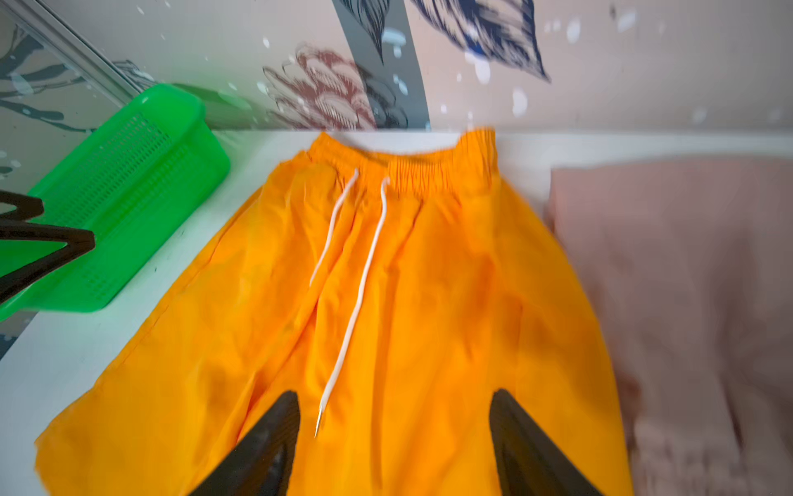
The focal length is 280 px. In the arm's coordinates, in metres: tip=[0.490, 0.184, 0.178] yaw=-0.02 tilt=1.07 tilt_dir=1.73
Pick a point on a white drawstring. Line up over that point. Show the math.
White drawstring: at (367, 265)
Spot straight below the gripper: (452, 420)
Error right in the image ≈ -0.072 m
Error up in the image ≈ 0.133 m
Image right, in the arm's axes = (cos(yaw), sin(yaw)) = (cos(-0.02), sin(-0.02)) = (1.000, -0.020)
Image up, in the arm's axes = (-sin(yaw), cos(yaw)) = (0.020, 1.000)
Move = error right × image right + error up × image up = -0.072 × (1.000, -0.020) + 0.133 × (0.020, 1.000) = (-0.069, 0.134) m
Goal = tip + move = (0.490, 0.184) + (-0.069, 0.134) = (0.421, 0.318) m
Distance to move = √((-0.069)² + 0.134²) = 0.151 m
Lined up already (within 0.02 m)? 0.151 ≥ 0.02, so no
